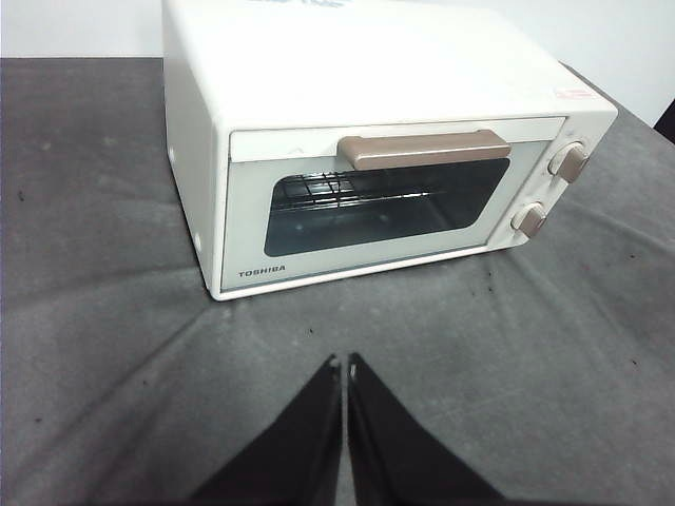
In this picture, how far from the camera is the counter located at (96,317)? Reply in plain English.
The counter located at (96,317) appears at a camera distance of 0.404 m.
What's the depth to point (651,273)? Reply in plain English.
Looking through the camera, point (651,273) is about 0.615 m away.
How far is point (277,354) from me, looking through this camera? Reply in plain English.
Along the camera's viewing axis, point (277,354) is 0.418 m out.
